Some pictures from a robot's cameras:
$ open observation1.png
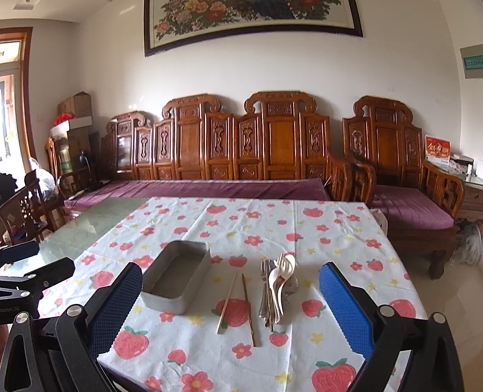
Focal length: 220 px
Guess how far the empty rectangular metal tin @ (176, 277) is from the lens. It's about 0.5 m away.
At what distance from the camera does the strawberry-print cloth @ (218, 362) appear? 0.3 m from the camera.
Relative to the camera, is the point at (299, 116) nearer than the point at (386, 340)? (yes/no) No.
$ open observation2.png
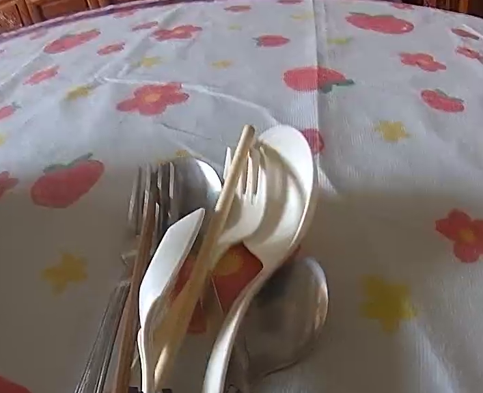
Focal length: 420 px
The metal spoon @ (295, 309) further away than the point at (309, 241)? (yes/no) No.
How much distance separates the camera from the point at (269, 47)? Approximately 0.4 m.
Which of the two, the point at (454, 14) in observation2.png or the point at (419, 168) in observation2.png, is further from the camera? The point at (454, 14) in observation2.png is further away.
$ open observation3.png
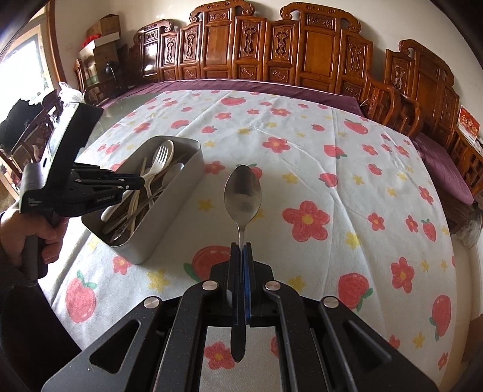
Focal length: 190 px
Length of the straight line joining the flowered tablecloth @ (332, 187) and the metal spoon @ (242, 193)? About 0.2 m, straight-line.
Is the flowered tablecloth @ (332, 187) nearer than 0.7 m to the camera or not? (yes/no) Yes.
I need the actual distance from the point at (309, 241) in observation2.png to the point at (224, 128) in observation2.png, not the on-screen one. ~0.1 m
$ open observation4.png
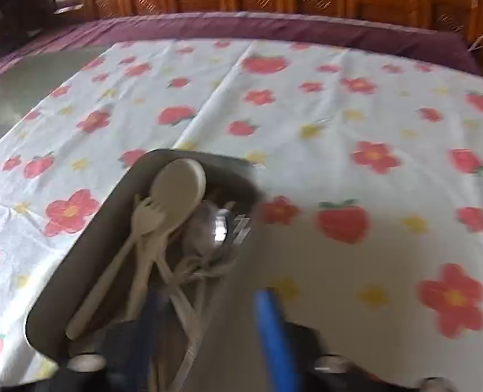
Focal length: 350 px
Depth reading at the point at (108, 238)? About 0.3 m.
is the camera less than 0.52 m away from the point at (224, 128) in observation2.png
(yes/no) Yes.
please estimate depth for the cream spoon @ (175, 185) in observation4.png 0.3 m.
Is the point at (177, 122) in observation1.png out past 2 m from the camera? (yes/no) No.
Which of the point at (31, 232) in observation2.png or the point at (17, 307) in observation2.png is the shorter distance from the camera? The point at (17, 307) in observation2.png, it seems.
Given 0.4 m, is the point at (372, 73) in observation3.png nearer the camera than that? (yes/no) No.
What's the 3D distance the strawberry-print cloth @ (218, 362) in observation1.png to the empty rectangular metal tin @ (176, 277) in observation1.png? ~0.3 m
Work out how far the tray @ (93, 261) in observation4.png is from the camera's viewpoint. The camera is 0.3 m from the tray @ (93, 261) in observation4.png.
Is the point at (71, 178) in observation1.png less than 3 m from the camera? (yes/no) Yes.
